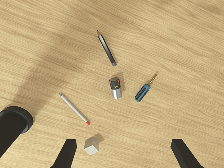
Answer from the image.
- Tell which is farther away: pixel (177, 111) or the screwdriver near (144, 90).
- Pixel (177, 111)
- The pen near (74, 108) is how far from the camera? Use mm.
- 345 millimetres
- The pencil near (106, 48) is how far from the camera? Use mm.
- 277 millimetres
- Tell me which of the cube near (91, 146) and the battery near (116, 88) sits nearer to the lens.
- The battery
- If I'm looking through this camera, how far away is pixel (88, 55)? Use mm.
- 292 millimetres
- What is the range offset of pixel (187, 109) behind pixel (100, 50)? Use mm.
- 71 millimetres
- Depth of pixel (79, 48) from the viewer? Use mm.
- 286 millimetres
